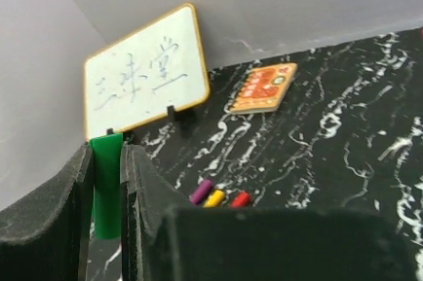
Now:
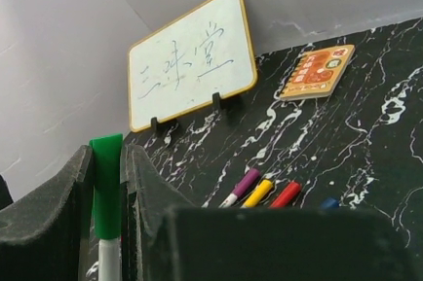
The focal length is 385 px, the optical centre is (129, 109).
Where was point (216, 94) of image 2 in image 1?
[171, 107]
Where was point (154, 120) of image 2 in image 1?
[110, 131]
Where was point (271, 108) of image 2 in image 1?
[222, 121]
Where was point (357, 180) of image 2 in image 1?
[300, 189]
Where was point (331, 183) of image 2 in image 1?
[278, 192]
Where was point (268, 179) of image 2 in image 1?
[220, 189]
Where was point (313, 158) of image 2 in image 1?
[261, 169]
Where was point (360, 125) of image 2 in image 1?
[302, 139]
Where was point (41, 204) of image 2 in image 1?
on the gripper
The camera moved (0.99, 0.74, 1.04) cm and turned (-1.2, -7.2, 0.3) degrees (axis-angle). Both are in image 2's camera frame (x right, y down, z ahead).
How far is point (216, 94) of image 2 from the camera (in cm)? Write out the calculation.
Same point in image 1: (171, 107)
Lens distortion: small
With the camera's turn undone = (171, 107) rotated by (1.2, 7.2, -0.3) degrees = (221, 98)
Parallax in x = 221 - 216 = 5 px, too small to triangulate
Depth by eye ≈ 65.2 cm
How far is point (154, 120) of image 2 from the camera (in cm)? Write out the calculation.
Same point in image 1: (110, 131)
Lens distortion: small
With the camera's turn undone = (110, 131) rotated by (1.2, 7.2, -0.3) degrees = (159, 123)
Parallax in x = 159 - 154 = 5 px, too small to triangulate
Depth by eye ≈ 74.6 cm
